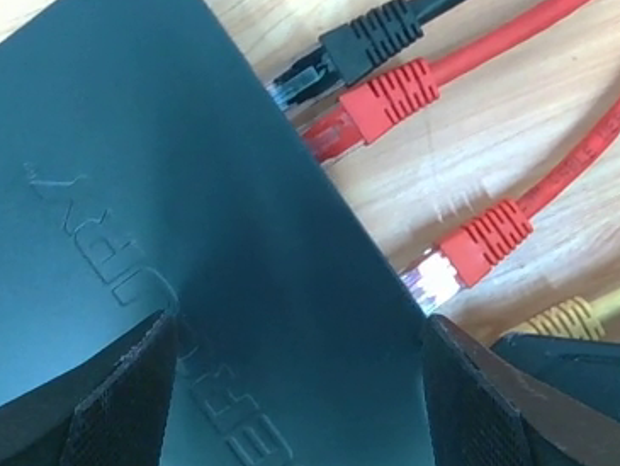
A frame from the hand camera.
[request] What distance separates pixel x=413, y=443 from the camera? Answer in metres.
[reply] about 0.155 metres
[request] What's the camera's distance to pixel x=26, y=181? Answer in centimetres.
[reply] about 14.6 centimetres
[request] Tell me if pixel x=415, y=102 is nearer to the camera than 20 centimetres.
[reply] yes
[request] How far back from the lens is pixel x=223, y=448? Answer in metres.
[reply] about 0.155 metres
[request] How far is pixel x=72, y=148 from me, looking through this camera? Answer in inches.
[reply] about 5.7 inches
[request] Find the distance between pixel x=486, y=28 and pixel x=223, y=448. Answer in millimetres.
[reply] about 123 millimetres
